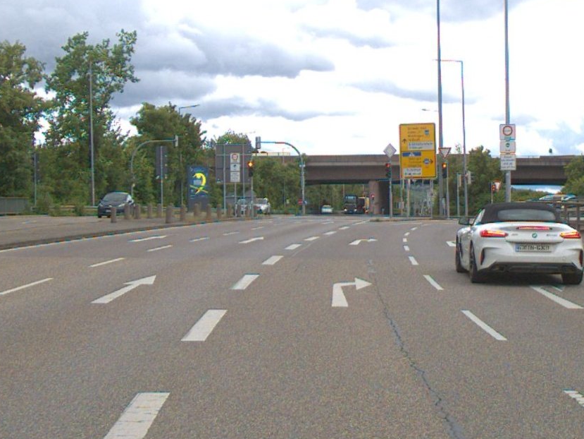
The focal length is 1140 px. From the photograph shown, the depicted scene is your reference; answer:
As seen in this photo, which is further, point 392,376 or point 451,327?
point 451,327

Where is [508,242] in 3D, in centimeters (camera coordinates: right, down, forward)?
(341, 35, 1780)

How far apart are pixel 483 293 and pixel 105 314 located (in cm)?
590

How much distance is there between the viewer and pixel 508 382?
29.6ft

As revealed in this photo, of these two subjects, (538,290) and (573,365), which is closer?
(573,365)

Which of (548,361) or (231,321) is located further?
(231,321)

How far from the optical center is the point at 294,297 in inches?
641

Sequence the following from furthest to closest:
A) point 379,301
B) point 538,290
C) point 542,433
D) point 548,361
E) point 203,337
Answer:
point 538,290 → point 379,301 → point 203,337 → point 548,361 → point 542,433

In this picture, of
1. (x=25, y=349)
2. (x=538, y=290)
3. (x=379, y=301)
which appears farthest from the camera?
(x=538, y=290)

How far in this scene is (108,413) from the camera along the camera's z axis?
8.03 m

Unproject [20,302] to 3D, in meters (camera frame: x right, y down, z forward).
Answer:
(-3.59, 1.05, 15.46)

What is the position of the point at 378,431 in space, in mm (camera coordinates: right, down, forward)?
(554, 1285, 7255)

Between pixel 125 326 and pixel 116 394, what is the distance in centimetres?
431

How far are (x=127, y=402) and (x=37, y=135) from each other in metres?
65.8

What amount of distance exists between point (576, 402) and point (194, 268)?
47.4 feet

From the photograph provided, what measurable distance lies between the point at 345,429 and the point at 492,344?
431 cm

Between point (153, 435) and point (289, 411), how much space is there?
4.00 feet

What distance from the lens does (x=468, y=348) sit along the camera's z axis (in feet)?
36.3

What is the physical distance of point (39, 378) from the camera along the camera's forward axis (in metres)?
9.37

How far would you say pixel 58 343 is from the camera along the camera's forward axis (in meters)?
11.5

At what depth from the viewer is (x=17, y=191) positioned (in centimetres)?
7166

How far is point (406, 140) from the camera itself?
229 feet

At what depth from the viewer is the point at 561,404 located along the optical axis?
807cm
